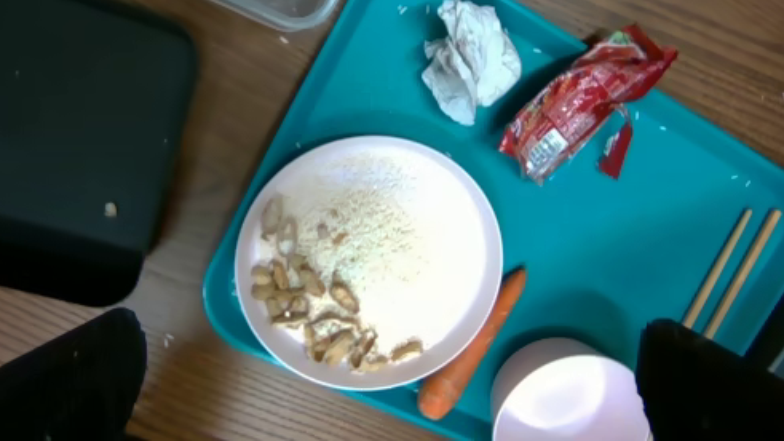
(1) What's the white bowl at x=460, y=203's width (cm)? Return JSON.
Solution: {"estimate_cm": 18.4}
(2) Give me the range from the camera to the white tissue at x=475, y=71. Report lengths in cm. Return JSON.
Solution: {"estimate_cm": 32.7}
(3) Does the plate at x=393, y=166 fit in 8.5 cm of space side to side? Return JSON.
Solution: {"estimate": false}
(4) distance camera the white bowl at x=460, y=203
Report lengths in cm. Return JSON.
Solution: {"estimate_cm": 36.9}
